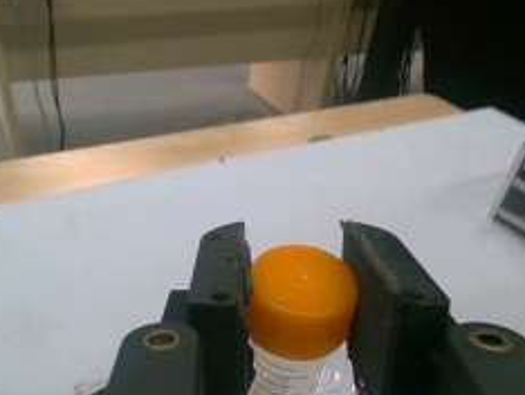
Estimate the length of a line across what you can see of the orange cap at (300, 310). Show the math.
Physical size: about 2.4 cm
Edge pixels: (295, 360), (308, 248)
Apparent size = sqrt((308 - 295)^2 + (360 - 248)^2) = 113 px
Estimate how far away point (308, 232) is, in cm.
38.3
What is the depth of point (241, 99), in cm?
232.3
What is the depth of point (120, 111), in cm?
211.0
